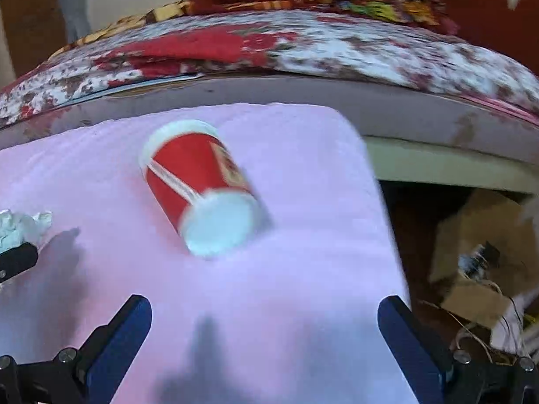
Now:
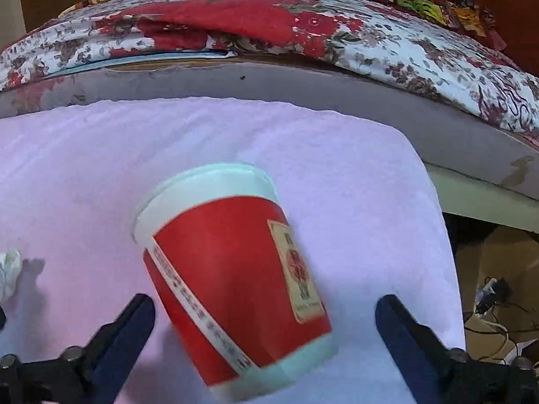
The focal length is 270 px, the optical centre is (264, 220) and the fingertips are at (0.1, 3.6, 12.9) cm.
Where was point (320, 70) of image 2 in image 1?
[268, 76]
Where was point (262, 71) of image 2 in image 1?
[224, 84]
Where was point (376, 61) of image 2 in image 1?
[307, 60]
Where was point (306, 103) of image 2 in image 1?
[257, 101]
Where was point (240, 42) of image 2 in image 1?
[205, 65]
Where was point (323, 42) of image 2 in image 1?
[265, 54]
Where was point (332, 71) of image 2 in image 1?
[277, 75]
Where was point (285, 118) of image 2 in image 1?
[240, 112]
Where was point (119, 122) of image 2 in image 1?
[120, 133]
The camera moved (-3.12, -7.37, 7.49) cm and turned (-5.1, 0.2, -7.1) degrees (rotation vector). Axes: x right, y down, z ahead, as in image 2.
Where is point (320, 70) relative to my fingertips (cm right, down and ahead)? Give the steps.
In image 1: (268, 76)
Lens distortion: too large to triangulate
Depth by eye ≈ 25.5 cm
Right of the camera ≈ 6.1 cm
Down from the camera ≈ -16.2 cm
Offset = (right, down, depth) − fingertips = (6.1, -16.2, 25.5) − (0.1, 3.6, 12.9) = (6.0, -19.8, 12.6) cm
Between the fingers? no
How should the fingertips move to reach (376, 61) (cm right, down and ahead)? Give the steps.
In image 1: (307, 60)
Lens distortion: too large to triangulate
Depth by eye ≈ 23.3 cm
Right of the camera ≈ 12.0 cm
Down from the camera ≈ -16.9 cm
Offset = (right, down, depth) − fingertips = (12.0, -16.9, 23.3) − (0.1, 3.6, 12.9) = (11.9, -20.5, 10.4) cm
Between the fingers? no
